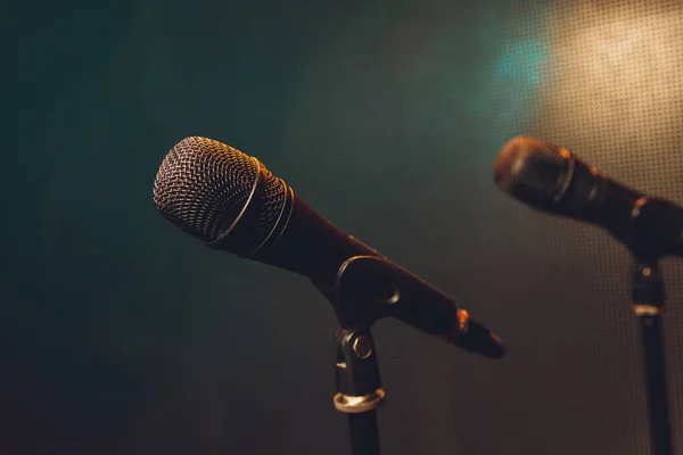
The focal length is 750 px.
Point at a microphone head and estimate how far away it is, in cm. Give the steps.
Location: (221, 196)
Endpoints: (161, 166), (282, 225)
Apparent size = √((282 - 161)² + (225 - 166)²) = 135 px
Actual size ≈ 7.6 cm
Depth = focal length × actual size / apparent size = 750 × 7.6 / 135 = 42.2 cm
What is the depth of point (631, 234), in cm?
44.5
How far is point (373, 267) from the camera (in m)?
0.444
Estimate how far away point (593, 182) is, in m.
0.447
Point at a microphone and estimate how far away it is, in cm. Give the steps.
Location: (296, 236)
Endpoints: (163, 164), (501, 352)
Apparent size = √((501 - 163)² + (352 - 164)²) = 387 px
Actual size ≈ 21.9 cm
Depth = focal length × actual size / apparent size = 750 × 21.9 / 387 = 42.4 cm
